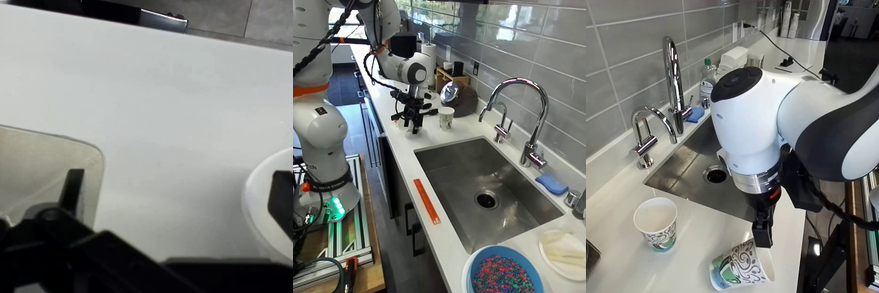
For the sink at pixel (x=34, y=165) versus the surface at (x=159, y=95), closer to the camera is the surface at (x=159, y=95).
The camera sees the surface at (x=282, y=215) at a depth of 156 millimetres.
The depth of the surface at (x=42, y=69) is 243 millimetres.
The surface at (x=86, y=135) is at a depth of 247 millimetres.
